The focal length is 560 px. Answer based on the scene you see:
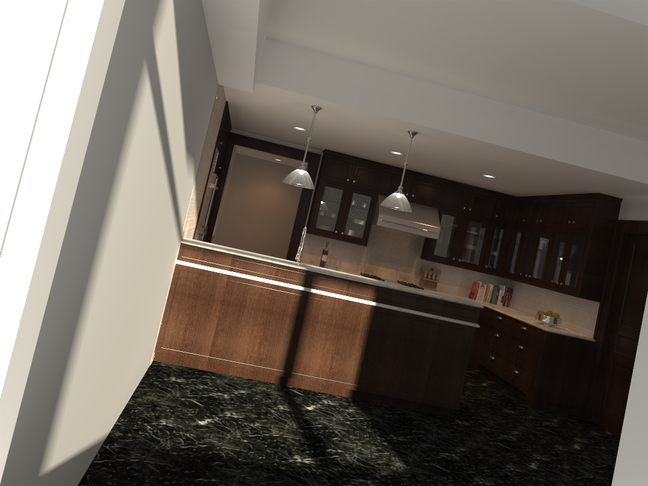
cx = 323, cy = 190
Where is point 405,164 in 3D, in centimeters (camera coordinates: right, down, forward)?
(80, -25, 548)

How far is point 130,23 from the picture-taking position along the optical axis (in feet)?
5.62

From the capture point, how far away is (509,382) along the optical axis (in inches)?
275

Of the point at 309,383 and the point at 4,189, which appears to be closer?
the point at 4,189

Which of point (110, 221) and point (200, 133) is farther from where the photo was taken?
point (200, 133)

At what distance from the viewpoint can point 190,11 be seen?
8.81 feet

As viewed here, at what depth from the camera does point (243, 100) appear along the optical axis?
5.91m

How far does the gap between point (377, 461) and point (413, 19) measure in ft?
9.95

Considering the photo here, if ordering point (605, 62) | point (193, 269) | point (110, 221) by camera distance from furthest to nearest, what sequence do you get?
1. point (193, 269)
2. point (605, 62)
3. point (110, 221)

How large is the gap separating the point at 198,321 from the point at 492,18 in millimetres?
3405

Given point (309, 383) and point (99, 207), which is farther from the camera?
point (309, 383)

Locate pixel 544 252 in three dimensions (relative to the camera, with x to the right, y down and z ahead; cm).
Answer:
(295, 83, 747)

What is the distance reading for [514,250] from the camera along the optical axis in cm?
828

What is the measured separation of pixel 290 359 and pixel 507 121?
2.98 metres

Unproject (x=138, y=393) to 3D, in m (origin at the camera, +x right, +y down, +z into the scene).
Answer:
(-1.34, 1.48, 4.05)

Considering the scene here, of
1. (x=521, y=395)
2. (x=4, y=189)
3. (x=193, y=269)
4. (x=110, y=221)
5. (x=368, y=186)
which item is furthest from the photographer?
(x=368, y=186)

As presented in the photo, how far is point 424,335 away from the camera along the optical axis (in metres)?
5.19

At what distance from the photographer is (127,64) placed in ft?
5.89

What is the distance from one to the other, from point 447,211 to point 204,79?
17.6 feet

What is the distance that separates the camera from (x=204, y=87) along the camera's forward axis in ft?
13.0

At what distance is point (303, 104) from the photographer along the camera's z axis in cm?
544

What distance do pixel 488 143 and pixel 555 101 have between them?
706mm

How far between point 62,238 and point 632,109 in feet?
15.4
